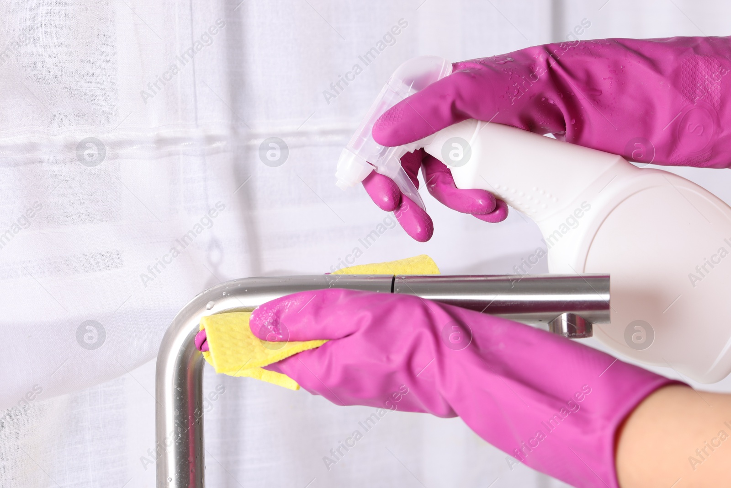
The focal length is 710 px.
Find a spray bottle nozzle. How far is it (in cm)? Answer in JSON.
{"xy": [364, 139], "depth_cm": 44.5}
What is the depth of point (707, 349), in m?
0.453
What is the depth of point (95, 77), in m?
0.547
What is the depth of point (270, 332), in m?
0.369
